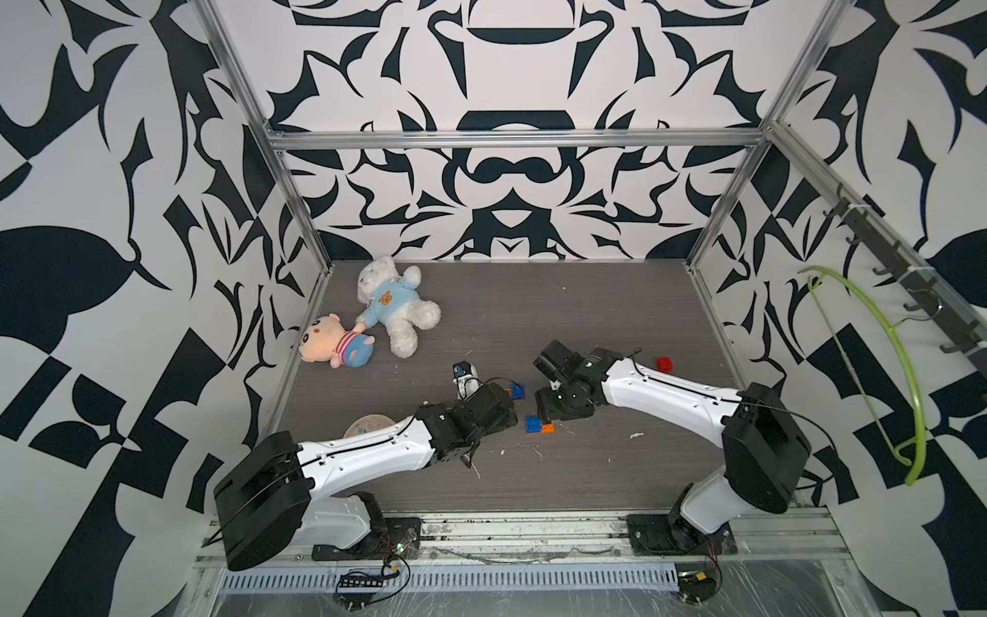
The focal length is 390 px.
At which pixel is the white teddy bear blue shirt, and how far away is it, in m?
(401, 310), 1.016 m
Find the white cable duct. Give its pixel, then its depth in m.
(542, 579), 0.715 m
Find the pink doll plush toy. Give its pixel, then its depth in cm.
(354, 348), 93.8 cm
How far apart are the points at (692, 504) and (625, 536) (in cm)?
20.4
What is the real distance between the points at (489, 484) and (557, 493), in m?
0.142
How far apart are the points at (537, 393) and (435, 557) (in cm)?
35.8
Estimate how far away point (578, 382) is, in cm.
62.4
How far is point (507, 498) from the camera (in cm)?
80.2
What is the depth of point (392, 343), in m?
0.959
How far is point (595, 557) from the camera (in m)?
0.734
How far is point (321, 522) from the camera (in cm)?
52.2
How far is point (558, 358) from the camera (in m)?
0.685
